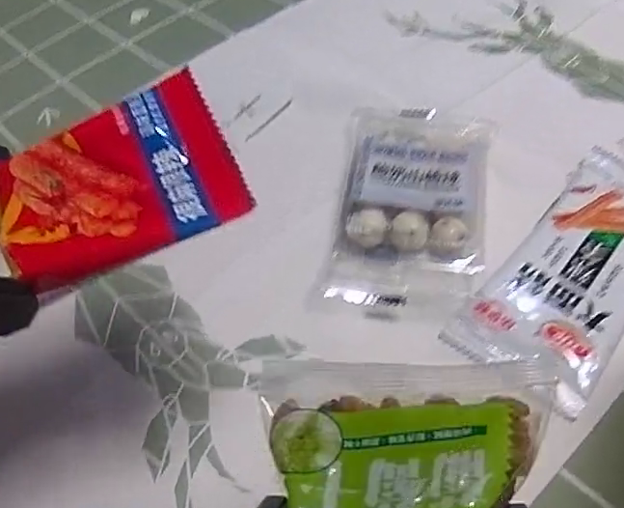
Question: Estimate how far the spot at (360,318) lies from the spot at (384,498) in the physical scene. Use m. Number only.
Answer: 0.163

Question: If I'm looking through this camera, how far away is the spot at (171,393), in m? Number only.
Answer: 0.275

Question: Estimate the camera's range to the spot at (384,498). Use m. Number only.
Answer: 0.131

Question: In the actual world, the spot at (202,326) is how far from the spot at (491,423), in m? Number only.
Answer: 0.175

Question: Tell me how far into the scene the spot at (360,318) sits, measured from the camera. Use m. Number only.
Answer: 0.293

